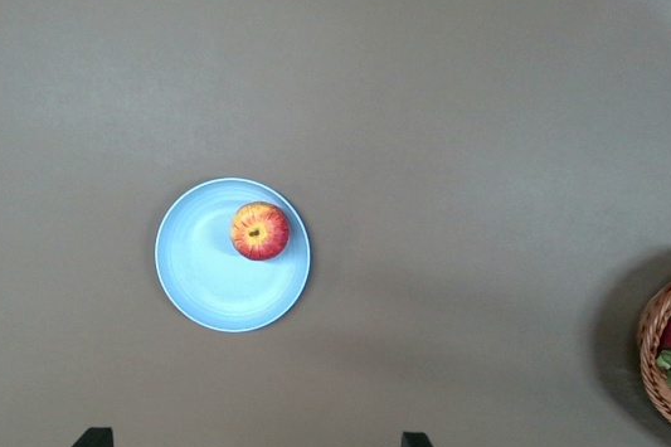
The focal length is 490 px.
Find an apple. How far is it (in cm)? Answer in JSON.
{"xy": [261, 227], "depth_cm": 58.6}
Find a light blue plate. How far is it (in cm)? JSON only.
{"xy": [229, 292], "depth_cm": 65.6}
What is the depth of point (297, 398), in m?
0.686
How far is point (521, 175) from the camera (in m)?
0.630
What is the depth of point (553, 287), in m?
0.654
